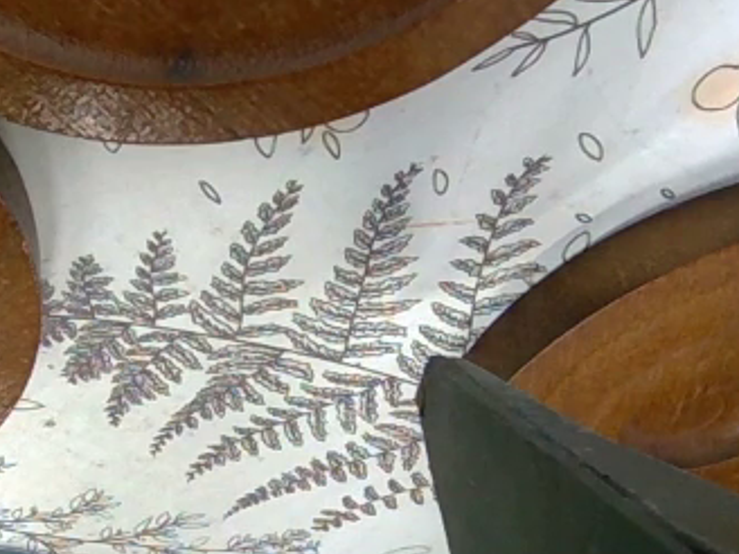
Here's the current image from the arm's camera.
Question: The spot at pixel column 654, row 399 or the spot at pixel column 212, row 23, farther from camera?
A. the spot at pixel column 654, row 399
B. the spot at pixel column 212, row 23
Answer: A

Question: The spot at pixel column 19, row 546 — depth?
A. 41 cm
B. 20 cm
Answer: B

Question: Give the depth of the spot at pixel column 165, row 39 relative to the camera.
A. 17 cm
B. 11 cm
C. 7 cm
D. 26 cm
Answer: B

Question: how far away is the spot at pixel column 490, row 201 from the camera in this shot
A. 27 cm
B. 9 cm
C. 16 cm
D. 5 cm
Answer: C

Question: What's the length of the vector from the spot at pixel column 654, row 399 to the spot at pixel column 722, row 129?
A. 6 cm
B. 3 cm
Answer: A

